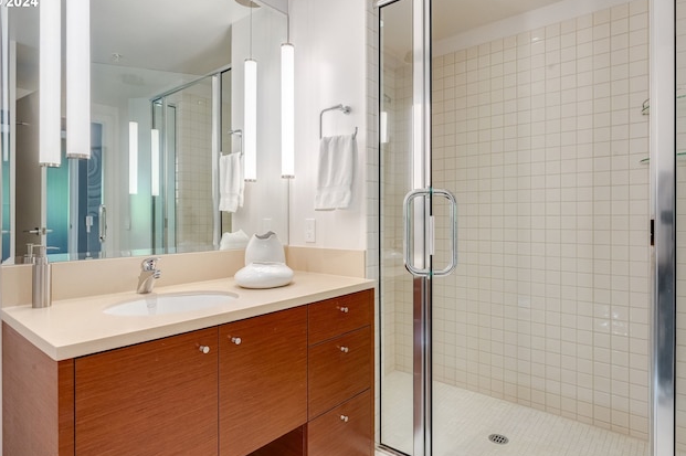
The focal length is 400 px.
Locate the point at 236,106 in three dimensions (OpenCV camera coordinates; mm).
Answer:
(-526, -603, 1960)

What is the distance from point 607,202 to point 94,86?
2494 mm

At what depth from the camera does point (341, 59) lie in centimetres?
197

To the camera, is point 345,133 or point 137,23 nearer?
point 137,23

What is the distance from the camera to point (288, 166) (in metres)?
2.08

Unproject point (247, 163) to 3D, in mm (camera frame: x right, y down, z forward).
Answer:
(-485, -327, 2017)

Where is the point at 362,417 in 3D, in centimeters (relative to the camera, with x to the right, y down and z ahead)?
(9, 85, 177)

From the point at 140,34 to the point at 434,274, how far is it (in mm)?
1615

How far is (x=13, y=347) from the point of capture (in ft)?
3.87

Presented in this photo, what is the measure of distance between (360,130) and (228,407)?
1312 millimetres

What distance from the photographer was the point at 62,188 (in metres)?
1.40

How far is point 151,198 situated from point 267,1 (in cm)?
124

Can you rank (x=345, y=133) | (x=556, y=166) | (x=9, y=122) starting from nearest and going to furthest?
(x=9, y=122)
(x=345, y=133)
(x=556, y=166)

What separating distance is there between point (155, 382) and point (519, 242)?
2.15 meters

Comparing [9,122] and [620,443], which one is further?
[620,443]

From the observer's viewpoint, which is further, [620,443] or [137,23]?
[620,443]

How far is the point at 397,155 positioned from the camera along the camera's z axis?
192 cm

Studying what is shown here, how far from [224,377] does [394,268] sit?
99 centimetres

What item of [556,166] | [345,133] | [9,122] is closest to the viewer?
[9,122]

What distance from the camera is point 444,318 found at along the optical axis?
241 centimetres

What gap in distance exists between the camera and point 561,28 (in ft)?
7.48

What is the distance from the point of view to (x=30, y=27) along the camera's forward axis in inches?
52.1

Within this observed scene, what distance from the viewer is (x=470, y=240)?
2576mm
